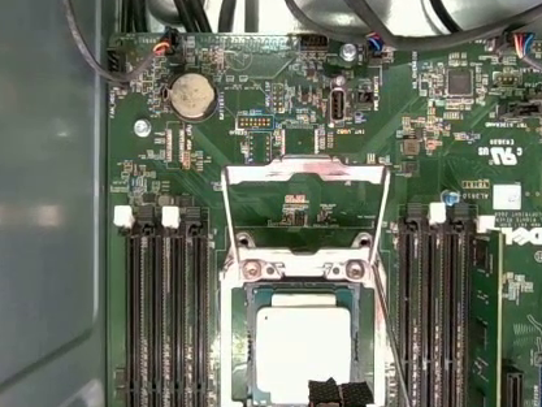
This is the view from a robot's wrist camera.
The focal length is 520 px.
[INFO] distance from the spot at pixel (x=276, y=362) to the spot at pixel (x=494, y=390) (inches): 3.7
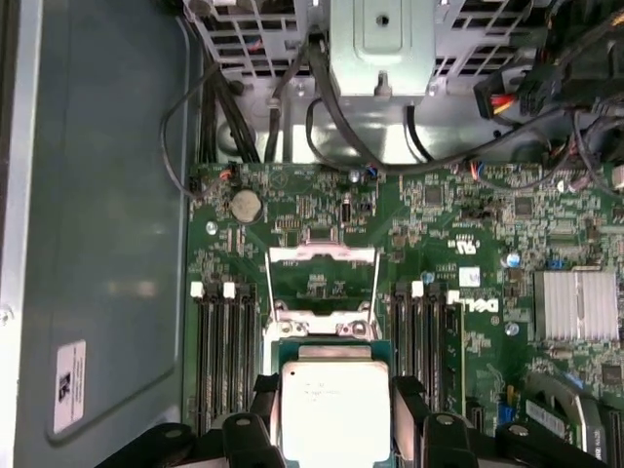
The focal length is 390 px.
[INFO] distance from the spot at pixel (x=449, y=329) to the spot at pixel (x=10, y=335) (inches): 8.3
